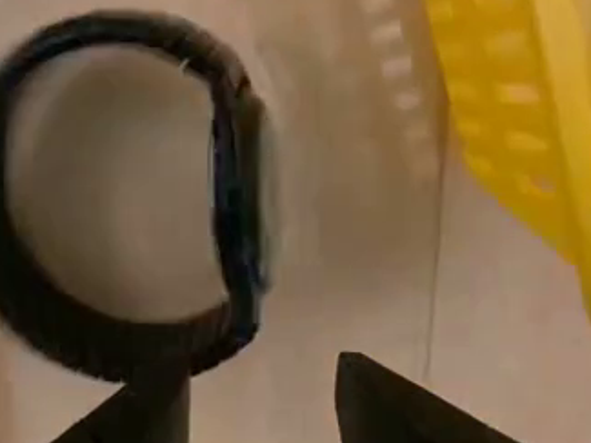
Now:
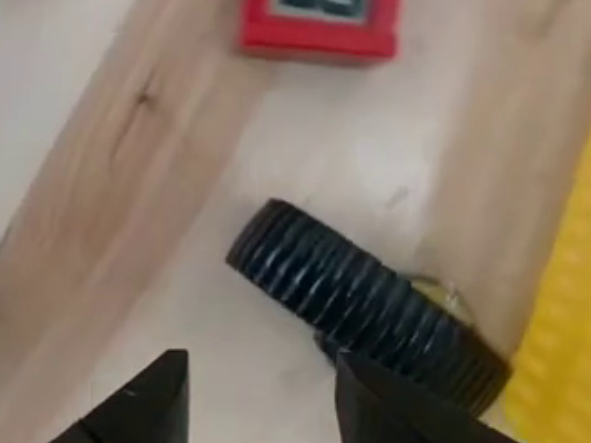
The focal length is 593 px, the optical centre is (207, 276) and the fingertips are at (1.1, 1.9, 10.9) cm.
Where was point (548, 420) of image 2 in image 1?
[508, 177]
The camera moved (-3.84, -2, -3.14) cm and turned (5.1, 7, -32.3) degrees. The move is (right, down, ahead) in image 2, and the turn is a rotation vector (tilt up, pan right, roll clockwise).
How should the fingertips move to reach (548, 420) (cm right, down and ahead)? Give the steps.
In image 1: (508, 177)
Lens distortion: small
Corrected for the turn = (508, 177) rotated by (-5.1, -7, 32.3) degrees = (417, 379)
Shift in x = 417 - 548 = -131 px
Pixels from centre = 417 - 207 = 210 px
Depth = (focal length * move right - pixels from centre * move ahead) / shift = (593 * (-3.84) - 210 * (-3.14)) / (-131) = (-2277.12 - (-659.4)) / (-131) = -1617.72 / (-131) = 12.3 cm
Right of the camera = (x - centre x) * depth / focal length = (548 - 207) * 12.3 / 593 = 7.1 cm
Down from the camera = (y - centre y) * depth / focal length = (420 - 276) * 12.3 / 593 = 3.0 cm
From the fingertips = (right, down, depth) - fingertips = (7.1, 3.0, 12.3) - (1.1, 1.9, 10.9) = (6.0, 1.1, 1.4) cm
Between the fingers? no
